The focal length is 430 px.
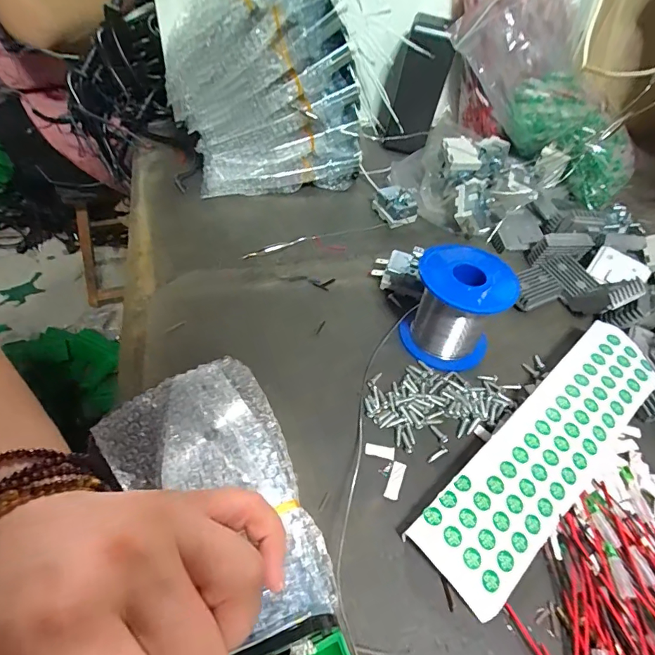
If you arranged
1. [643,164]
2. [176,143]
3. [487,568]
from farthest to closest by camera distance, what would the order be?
1. [643,164]
2. [176,143]
3. [487,568]

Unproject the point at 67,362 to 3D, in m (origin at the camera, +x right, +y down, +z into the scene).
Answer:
(-0.568, 0.076, 0.930)

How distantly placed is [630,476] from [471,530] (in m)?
0.12

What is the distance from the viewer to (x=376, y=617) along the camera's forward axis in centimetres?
20.6

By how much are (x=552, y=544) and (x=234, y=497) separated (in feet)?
0.57

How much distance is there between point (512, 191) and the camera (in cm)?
42.0

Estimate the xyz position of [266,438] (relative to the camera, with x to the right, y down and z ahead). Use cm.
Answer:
(-3.3, 6.1, 23.4)

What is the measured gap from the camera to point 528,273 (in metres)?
0.36

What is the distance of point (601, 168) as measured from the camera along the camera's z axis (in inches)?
18.06

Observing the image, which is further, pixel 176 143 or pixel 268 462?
pixel 176 143

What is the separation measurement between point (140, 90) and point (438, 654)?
562 mm

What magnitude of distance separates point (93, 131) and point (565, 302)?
539 mm

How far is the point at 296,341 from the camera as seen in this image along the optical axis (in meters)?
0.31

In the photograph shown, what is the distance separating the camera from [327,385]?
0.29 m

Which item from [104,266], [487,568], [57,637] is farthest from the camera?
[104,266]

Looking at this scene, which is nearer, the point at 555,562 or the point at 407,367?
the point at 555,562

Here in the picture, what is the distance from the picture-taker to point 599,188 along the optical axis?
1.528 ft

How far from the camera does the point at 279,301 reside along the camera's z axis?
33.3cm

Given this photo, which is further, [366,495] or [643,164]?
[643,164]

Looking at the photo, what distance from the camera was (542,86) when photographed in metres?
0.48

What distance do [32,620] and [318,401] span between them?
0.18m

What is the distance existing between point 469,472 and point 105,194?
0.90m

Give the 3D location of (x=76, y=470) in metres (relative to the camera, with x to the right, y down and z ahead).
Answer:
(-0.117, 0.067, 0.199)
